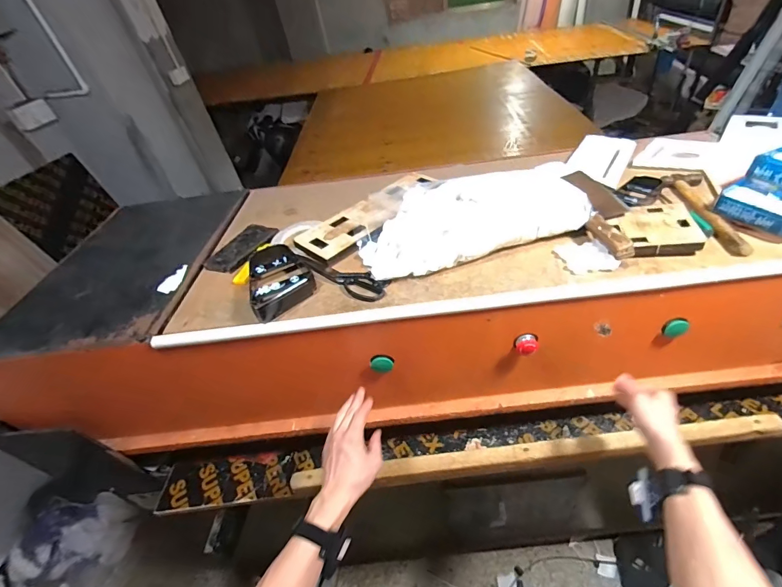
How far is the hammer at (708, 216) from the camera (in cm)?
70.2
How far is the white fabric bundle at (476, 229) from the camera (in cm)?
67.0
